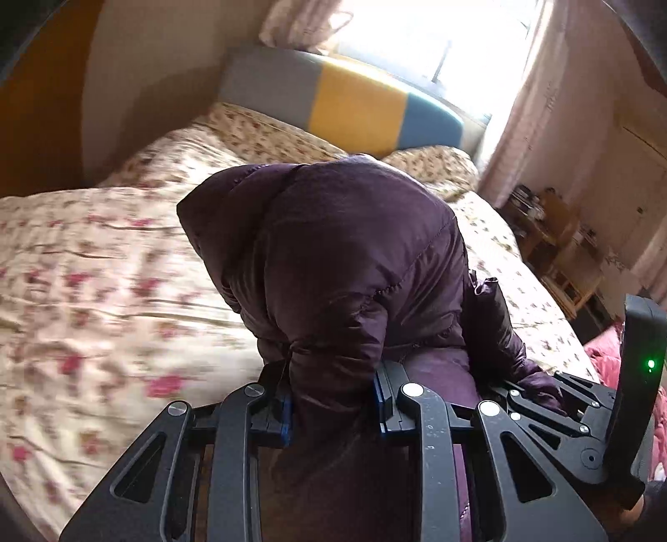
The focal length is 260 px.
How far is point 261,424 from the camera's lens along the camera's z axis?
67 millimetres

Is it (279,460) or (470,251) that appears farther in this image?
(470,251)

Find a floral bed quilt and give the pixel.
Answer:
(104, 271)

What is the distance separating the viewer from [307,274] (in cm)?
8.8

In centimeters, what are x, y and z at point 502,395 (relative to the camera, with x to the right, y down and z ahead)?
(11.5, 7.9, 13.2)

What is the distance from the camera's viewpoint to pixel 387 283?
0.303ft

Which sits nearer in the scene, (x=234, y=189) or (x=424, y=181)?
(x=234, y=189)

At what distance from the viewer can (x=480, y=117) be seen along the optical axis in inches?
47.31

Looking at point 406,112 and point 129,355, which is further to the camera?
point 406,112

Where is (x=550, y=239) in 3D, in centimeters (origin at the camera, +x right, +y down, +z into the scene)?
(142.9, -25.6, 122.8)

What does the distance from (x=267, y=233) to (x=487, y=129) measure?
5.645 feet

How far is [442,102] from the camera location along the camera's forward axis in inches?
44.33

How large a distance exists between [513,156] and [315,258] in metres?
1.641

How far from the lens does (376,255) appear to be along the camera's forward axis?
0.090 m

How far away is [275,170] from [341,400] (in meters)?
0.094

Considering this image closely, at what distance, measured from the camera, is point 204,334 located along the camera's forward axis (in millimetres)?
203

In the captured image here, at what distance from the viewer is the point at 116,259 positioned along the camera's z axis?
8.68 inches

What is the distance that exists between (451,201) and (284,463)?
1.215 metres
